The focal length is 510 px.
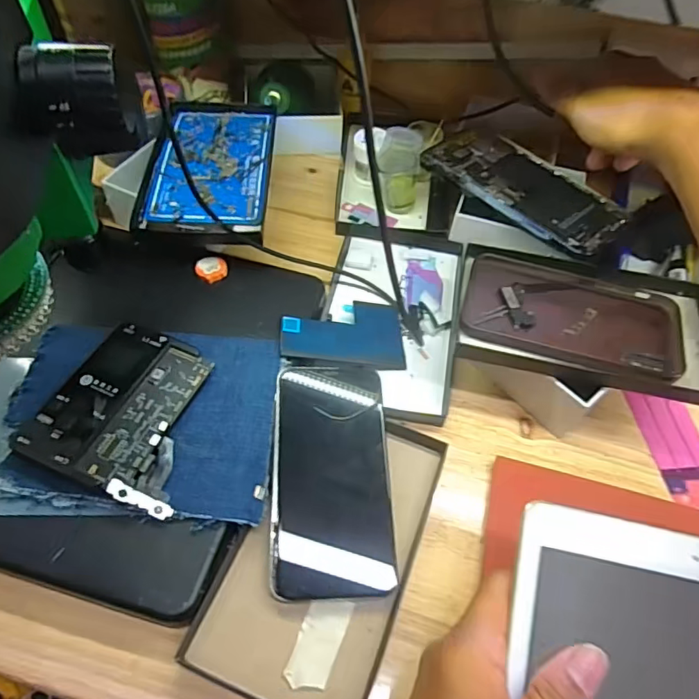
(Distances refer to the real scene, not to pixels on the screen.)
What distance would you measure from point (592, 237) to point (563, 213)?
0.099 ft

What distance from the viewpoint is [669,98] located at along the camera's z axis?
11.82 inches

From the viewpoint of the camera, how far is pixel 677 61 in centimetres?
44.2

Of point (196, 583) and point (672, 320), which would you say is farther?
point (672, 320)

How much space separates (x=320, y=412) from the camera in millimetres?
329

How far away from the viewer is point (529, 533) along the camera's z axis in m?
0.245

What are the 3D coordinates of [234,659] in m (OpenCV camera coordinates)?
(-0.061, 0.164, 0.272)

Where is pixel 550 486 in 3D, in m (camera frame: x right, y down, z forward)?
(0.135, 0.092, 0.343)

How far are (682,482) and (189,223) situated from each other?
1.303 ft

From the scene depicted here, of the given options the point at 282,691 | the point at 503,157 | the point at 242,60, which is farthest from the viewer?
the point at 242,60

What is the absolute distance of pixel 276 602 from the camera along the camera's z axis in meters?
0.290

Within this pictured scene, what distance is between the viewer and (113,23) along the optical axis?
19.60 inches

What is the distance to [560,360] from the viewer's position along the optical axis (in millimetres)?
340

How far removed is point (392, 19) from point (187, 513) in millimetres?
515

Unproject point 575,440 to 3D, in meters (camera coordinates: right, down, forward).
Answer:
(0.159, 0.064, 0.361)

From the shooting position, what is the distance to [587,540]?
0.815ft

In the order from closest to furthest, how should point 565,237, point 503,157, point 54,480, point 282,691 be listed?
point 282,691, point 54,480, point 565,237, point 503,157

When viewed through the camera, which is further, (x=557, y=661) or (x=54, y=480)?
(x=54, y=480)

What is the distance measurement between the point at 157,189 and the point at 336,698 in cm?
36.6

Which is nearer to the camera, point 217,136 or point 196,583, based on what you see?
point 196,583

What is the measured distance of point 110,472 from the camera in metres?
0.293

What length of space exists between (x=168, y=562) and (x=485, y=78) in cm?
55.6

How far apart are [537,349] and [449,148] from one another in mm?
202
